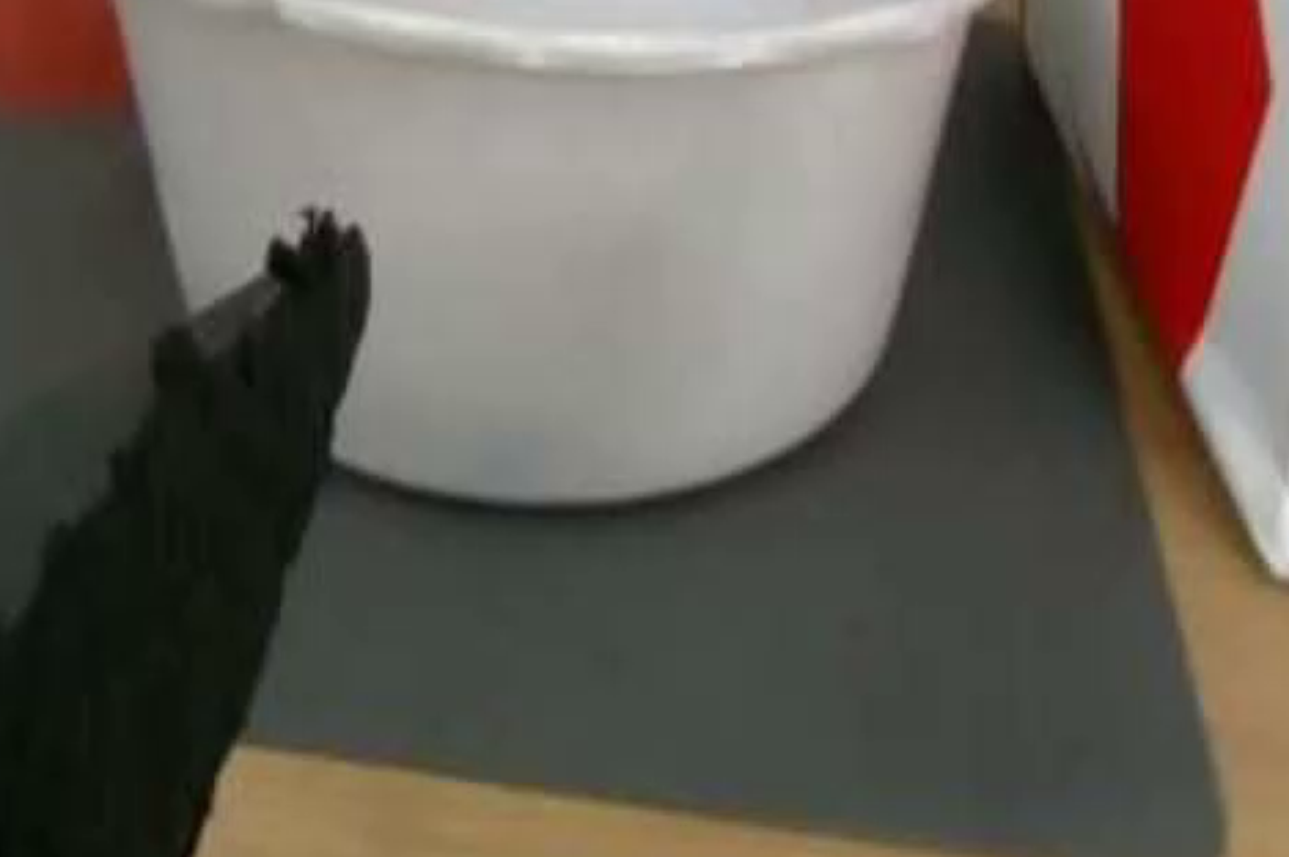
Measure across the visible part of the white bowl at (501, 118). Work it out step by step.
Physical span ~ 16.9 cm
Opposite edges: (134, 70), (932, 176)
Span in pixels = sqrt((932 - 134)**2 + (176 - 70)**2) = 805 px
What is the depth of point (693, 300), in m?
0.270
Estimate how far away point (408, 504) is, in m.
0.281
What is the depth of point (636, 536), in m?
0.283
